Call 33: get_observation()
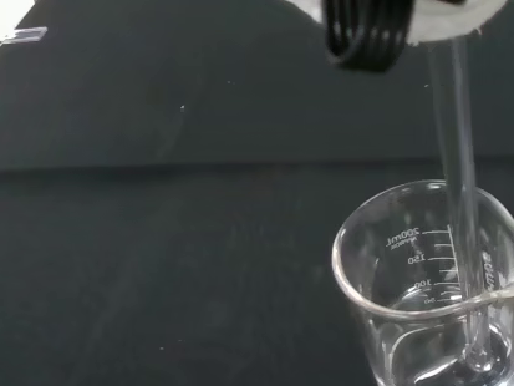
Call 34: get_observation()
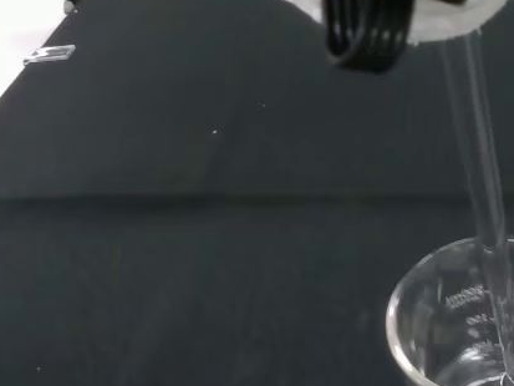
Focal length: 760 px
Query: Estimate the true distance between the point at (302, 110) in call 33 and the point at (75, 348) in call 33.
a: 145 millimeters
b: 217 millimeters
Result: b
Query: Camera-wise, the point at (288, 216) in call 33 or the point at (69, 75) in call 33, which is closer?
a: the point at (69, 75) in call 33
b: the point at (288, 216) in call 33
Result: b
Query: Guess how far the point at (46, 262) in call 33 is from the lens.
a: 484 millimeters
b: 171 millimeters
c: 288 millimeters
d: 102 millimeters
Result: a
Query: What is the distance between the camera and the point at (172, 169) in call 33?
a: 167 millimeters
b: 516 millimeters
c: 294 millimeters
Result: b
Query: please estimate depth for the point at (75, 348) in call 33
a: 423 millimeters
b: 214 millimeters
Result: a
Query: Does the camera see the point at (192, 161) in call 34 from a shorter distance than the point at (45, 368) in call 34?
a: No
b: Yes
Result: a
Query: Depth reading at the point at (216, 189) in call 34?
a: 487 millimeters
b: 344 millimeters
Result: a
